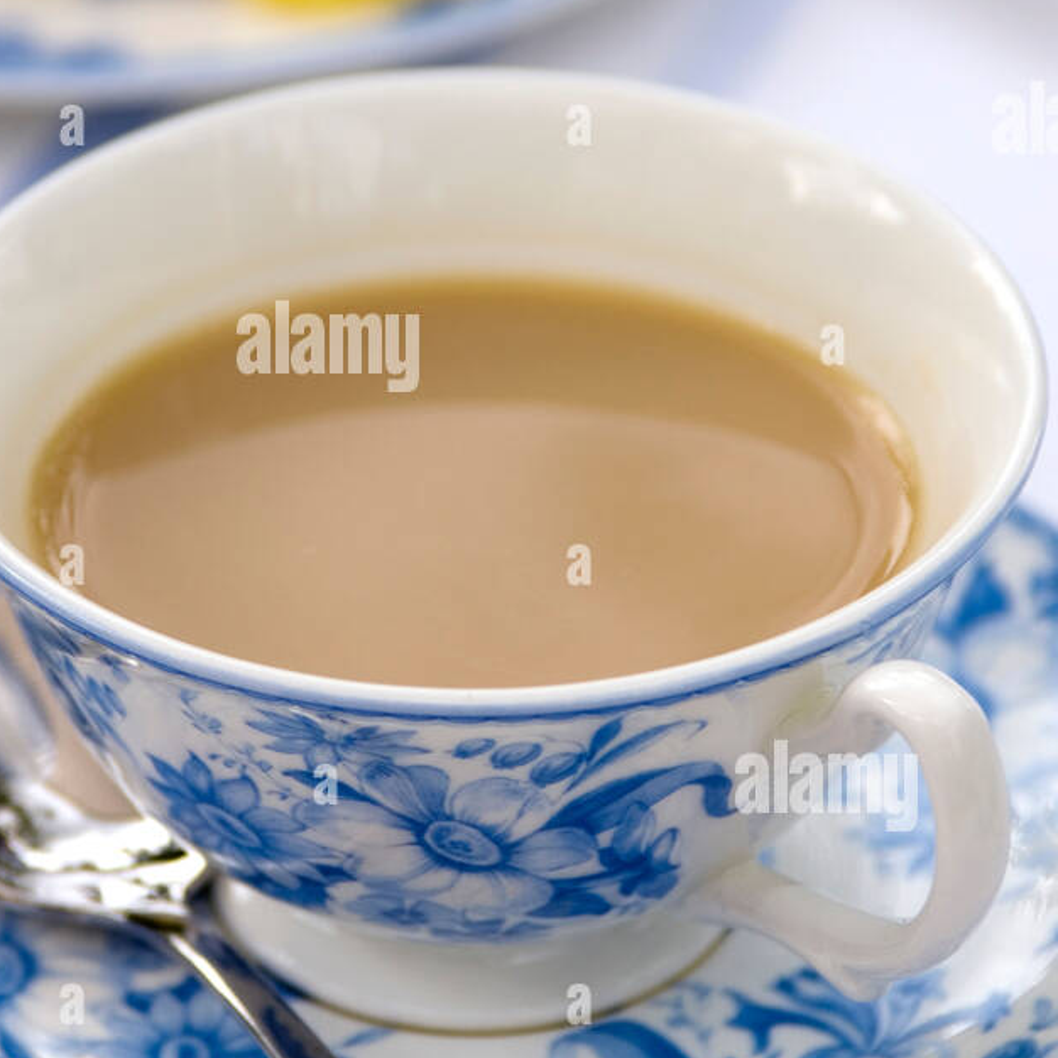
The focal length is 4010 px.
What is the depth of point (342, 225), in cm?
37.6
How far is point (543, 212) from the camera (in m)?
0.378
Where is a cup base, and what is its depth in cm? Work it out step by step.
Position in the image: (465, 965)
Edges: (239, 945), (700, 960)
Span in pixels = √((700 − 239)² + (960 − 945)²) = 461 px
Actual span ≈ 3.9 cm
Depth = focal length × actual span ÷ span in pixels = 4010 × 3.9 ÷ 461 = 33.9 cm
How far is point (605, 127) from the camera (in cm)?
37.1
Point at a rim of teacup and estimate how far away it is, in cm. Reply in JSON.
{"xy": [469, 697], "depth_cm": 30.3}
